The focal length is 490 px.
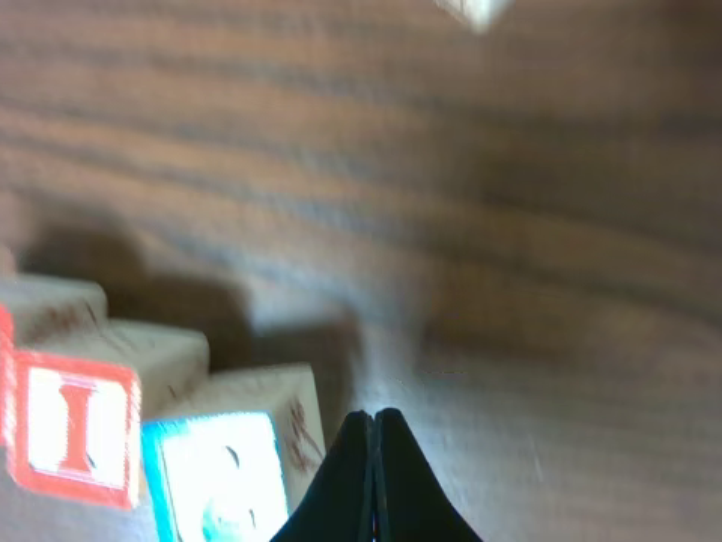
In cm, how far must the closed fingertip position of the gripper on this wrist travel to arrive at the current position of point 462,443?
3.6

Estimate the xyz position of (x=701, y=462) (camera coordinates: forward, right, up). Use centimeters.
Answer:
(11.1, 7.9, -4.4)

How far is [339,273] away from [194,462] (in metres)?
0.052

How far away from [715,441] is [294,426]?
0.096 m

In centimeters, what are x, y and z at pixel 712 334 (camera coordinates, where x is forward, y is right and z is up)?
(10.8, 7.9, -1.4)

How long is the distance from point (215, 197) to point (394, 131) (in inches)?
1.88

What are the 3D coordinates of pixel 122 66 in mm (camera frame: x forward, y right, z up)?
(124, -61, 52)

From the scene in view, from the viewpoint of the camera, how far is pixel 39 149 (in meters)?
0.131

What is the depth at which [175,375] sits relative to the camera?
0.361 feet

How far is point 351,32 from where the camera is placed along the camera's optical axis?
0.114 m

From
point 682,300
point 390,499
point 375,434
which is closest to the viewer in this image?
point 390,499

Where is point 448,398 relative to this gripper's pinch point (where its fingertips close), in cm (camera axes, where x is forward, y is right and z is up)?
(2.4, 2.1, 0.3)

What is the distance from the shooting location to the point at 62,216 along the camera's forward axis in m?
0.132

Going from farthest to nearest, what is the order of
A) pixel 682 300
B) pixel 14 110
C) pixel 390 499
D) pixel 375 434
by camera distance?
pixel 14 110 > pixel 682 300 > pixel 375 434 > pixel 390 499

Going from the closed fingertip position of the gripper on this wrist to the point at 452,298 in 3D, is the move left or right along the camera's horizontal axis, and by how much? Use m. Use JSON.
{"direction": "right", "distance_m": 0.021}

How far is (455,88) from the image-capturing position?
11.1cm

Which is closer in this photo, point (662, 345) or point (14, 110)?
point (662, 345)

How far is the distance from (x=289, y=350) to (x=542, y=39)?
94 millimetres

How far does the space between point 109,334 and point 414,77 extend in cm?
9.5

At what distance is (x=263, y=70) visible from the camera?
0.388 ft

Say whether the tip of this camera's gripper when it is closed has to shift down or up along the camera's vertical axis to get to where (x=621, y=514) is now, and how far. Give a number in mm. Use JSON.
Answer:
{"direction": "down", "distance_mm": 24}

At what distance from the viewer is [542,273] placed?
11.3 cm

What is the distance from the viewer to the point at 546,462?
0.384 ft

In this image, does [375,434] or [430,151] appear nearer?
[375,434]

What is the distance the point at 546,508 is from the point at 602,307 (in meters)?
0.051

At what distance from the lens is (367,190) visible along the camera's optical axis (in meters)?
0.117

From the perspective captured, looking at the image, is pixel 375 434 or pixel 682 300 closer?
pixel 375 434
